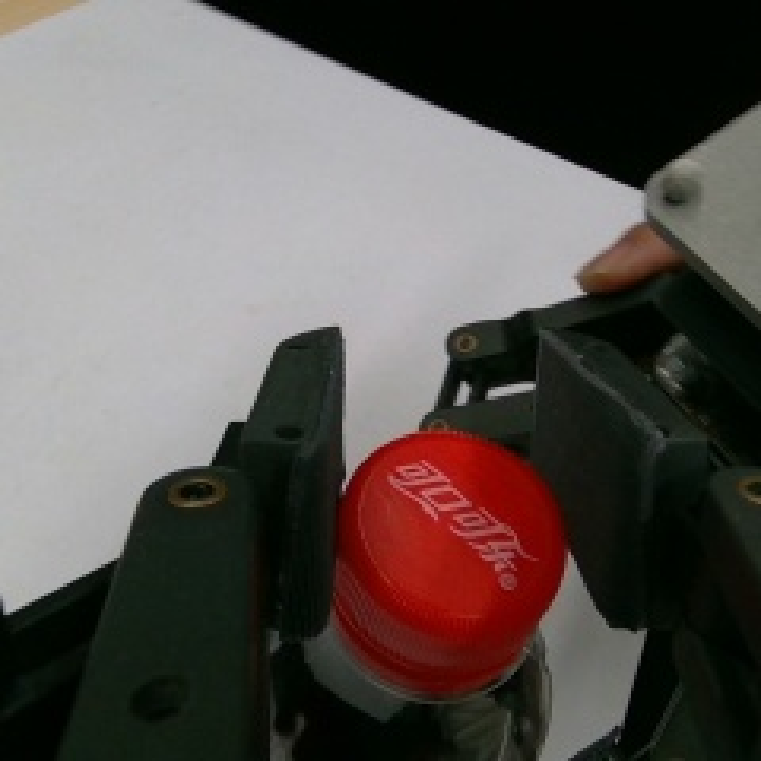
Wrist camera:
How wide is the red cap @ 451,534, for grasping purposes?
0.030 m
